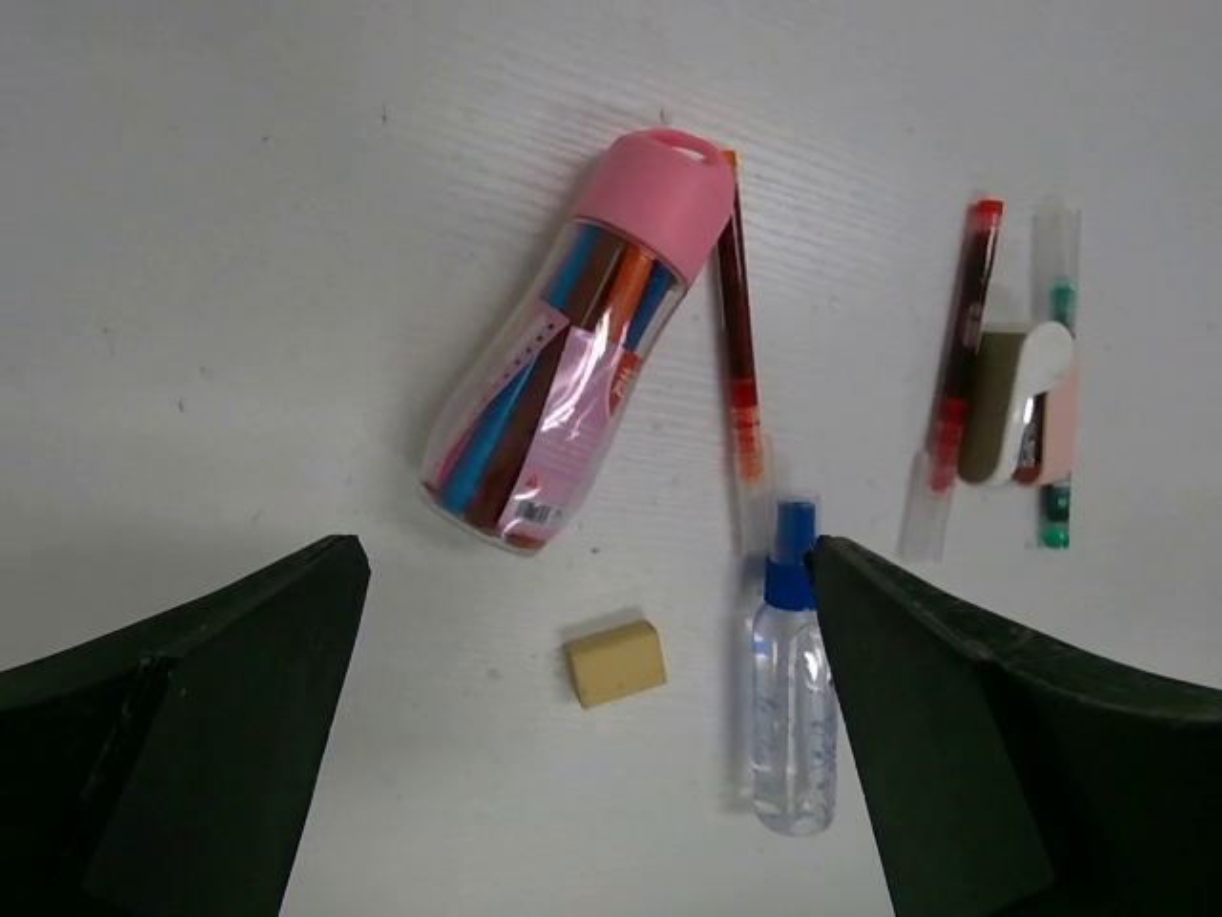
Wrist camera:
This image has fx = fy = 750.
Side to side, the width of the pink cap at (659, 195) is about 40 millimetres.
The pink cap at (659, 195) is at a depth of 212 millimetres.
